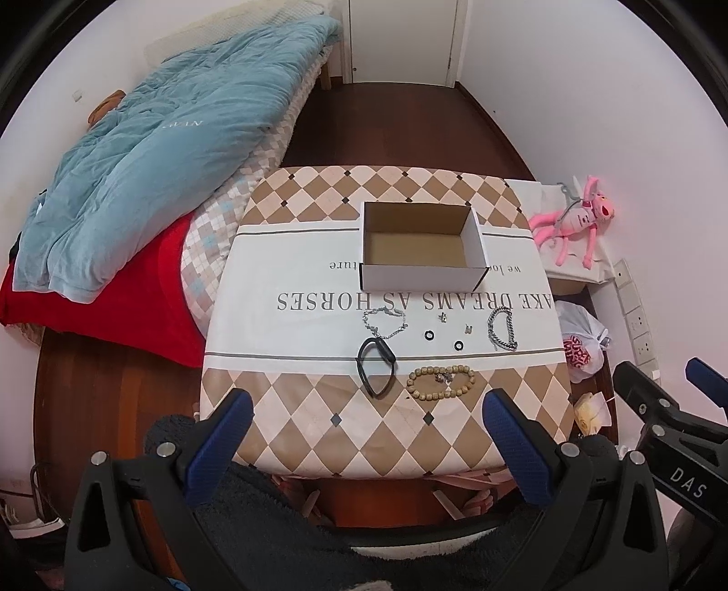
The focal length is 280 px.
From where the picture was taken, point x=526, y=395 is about 0.349 meters away.
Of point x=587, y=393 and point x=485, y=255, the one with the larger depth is point x=587, y=393.
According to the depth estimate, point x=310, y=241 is 0.461 meters from the camera.
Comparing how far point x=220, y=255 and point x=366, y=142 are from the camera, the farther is point x=366, y=142.
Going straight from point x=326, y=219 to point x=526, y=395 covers 0.442 meters.
